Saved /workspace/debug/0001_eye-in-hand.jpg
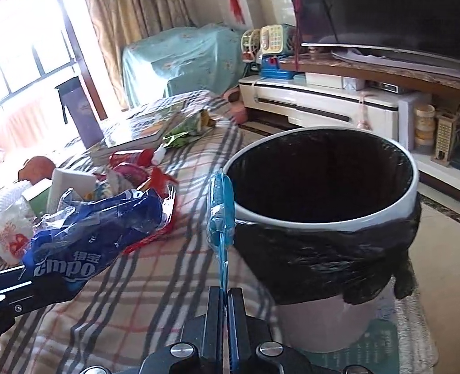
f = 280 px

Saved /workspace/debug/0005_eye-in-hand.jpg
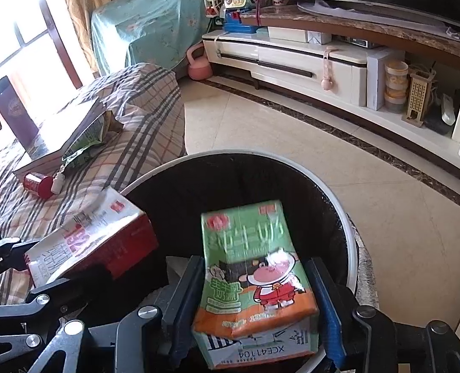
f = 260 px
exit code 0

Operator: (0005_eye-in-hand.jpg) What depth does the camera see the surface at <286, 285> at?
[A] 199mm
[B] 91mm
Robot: B
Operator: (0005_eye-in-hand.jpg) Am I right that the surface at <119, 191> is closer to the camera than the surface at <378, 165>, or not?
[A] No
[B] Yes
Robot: B
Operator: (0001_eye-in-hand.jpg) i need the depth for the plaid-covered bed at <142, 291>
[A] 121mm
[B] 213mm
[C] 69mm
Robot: B
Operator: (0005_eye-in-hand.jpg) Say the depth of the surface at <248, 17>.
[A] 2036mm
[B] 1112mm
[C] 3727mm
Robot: B
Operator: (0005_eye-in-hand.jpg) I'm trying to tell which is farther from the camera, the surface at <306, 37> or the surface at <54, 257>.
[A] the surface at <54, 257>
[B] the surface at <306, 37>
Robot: B
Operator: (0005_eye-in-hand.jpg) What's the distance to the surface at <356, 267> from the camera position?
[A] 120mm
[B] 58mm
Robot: A
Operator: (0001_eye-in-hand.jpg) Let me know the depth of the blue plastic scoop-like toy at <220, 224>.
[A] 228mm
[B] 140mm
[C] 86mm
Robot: B
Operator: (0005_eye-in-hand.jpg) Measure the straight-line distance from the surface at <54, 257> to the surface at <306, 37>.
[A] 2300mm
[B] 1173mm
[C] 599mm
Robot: B
